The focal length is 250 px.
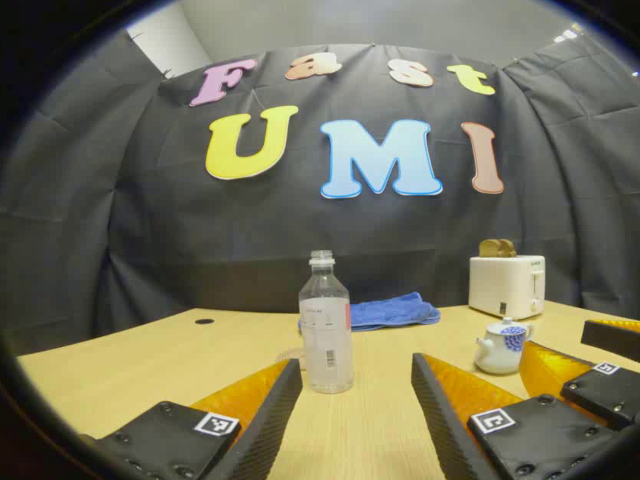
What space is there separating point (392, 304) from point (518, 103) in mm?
1182

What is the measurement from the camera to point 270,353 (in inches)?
16.40

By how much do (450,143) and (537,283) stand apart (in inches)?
23.50

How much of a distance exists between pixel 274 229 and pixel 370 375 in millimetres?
553

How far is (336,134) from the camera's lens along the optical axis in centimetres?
75.1

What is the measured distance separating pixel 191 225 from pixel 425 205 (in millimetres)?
782

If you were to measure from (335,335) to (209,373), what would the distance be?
0.244 meters

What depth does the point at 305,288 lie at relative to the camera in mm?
289

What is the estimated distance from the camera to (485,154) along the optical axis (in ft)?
2.260

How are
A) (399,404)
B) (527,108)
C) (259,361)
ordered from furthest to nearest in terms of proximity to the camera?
(527,108) → (259,361) → (399,404)

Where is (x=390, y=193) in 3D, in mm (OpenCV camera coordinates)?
(211, -163, 712)

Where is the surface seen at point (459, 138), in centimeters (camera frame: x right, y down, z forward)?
(48.5, -42.7, 70.4)

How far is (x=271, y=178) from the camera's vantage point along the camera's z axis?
0.760 m

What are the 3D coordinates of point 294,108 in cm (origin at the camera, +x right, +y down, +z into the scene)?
(-10.9, -55.4, 78.3)

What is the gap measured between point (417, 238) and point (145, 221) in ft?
3.317

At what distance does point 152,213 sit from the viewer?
801 millimetres

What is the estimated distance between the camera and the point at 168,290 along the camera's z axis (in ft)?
2.537

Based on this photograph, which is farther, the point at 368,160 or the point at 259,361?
the point at 368,160

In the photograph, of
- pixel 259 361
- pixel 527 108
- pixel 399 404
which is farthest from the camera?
pixel 527 108

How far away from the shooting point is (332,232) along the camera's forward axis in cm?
72.2

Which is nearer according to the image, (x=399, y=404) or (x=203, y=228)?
(x=399, y=404)

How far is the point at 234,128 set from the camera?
2.628ft

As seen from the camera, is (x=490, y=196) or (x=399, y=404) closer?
(x=399, y=404)
